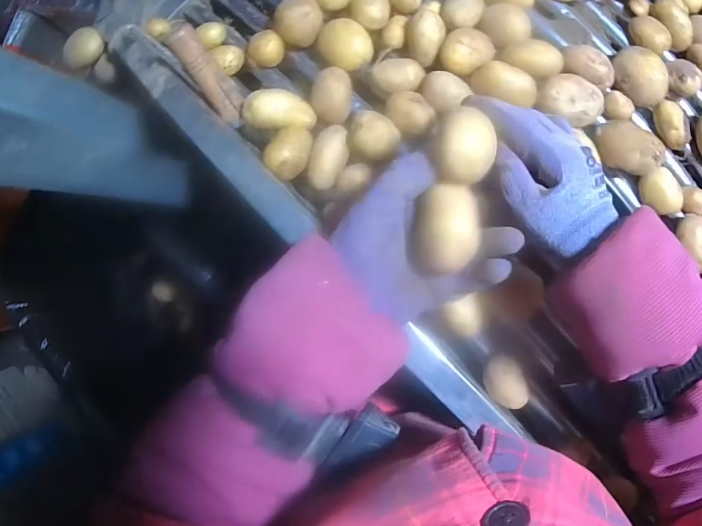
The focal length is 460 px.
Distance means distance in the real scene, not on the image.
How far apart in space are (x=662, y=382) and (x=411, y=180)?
196 millimetres

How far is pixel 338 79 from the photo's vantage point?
34.1 centimetres

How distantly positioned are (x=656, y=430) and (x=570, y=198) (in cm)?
15.2

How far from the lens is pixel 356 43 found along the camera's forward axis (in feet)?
1.124

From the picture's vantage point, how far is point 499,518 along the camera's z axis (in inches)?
6.44

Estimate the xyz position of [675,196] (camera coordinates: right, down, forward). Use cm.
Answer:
(27.2, -6.2, 31.4)

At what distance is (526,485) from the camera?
180 mm

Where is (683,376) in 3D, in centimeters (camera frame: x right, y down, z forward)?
(19.2, 6.4, 20.8)

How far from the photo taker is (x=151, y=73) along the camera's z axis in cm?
34.1

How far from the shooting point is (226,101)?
352 mm

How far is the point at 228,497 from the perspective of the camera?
23.2 cm

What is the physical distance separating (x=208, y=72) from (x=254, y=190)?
0.354 feet

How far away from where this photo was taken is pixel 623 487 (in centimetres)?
31.2

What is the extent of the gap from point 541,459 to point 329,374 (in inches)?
4.86

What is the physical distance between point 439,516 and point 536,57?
0.326 meters

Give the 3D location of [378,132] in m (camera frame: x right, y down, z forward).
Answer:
(0.019, -0.098, 0.333)

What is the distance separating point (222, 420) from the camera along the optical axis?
0.245m

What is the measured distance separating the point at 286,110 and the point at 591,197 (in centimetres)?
23.4
